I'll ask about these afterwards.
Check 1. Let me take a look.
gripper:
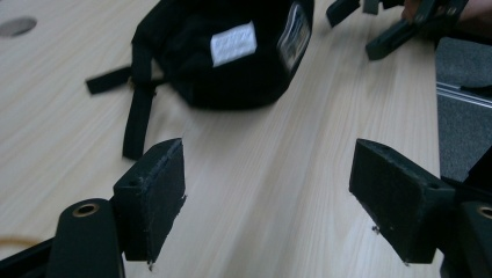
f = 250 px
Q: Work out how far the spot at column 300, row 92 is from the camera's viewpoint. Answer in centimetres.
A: Approx. 26.4 cm
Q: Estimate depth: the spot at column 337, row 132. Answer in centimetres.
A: Approx. 23.5 cm
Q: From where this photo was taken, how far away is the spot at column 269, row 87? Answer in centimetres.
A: Approx. 21.9 cm
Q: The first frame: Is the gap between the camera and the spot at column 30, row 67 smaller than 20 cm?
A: No
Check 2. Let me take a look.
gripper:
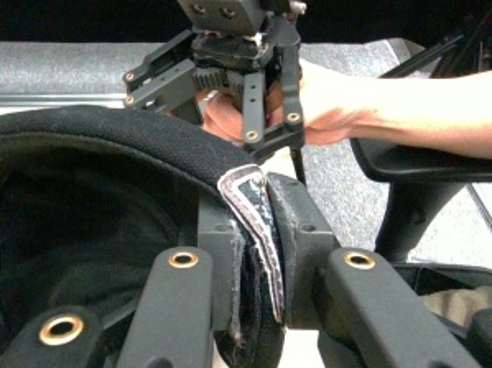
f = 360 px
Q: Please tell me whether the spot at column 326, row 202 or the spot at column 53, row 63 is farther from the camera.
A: The spot at column 53, row 63
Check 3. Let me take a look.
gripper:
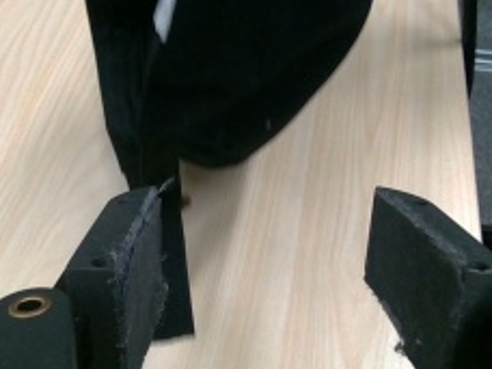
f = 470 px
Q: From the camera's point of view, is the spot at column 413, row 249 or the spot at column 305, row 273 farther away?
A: The spot at column 305, row 273
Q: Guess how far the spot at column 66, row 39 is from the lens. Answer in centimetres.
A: Approx. 39.6 cm
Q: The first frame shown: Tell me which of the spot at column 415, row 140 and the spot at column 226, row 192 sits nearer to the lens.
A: The spot at column 226, row 192
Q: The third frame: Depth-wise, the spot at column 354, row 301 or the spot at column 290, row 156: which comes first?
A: The spot at column 354, row 301
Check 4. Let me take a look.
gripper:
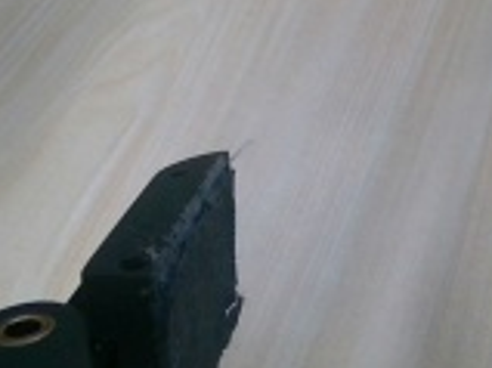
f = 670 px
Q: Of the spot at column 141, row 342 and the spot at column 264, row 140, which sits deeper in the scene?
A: The spot at column 264, row 140
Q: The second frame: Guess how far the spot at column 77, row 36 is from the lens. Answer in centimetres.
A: Approx. 128.0 cm
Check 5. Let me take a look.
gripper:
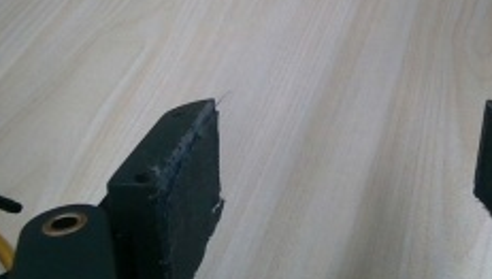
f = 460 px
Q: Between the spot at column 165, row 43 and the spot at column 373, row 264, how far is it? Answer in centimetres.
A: Approx. 14.4 cm
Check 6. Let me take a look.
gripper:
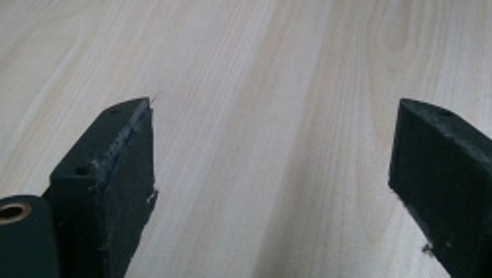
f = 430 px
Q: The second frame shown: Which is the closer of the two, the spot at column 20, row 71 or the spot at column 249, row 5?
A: The spot at column 249, row 5
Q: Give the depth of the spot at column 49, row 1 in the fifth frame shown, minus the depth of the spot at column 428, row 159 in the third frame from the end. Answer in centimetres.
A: 4.9 cm
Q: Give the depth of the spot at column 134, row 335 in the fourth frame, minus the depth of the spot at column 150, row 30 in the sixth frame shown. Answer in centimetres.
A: -14.3 cm
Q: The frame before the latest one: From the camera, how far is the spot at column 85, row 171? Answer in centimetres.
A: Approx. 20.3 cm
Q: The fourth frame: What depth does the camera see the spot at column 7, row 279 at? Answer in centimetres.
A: Approx. 22.6 cm
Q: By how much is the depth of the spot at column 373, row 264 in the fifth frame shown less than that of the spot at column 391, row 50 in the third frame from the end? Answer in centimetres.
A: 8.7 cm
